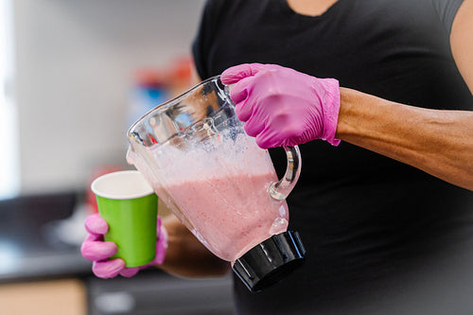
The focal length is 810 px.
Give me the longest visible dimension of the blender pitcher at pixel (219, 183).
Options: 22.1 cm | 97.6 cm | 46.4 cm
22.1 cm
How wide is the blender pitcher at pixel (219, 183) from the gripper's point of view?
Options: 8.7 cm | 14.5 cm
14.5 cm
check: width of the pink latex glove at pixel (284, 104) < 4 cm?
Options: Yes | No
No
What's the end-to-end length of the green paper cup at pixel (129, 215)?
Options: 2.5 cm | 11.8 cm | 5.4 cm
11.8 cm
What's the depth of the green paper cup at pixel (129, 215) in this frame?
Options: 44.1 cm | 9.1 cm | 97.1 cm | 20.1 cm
97.1 cm
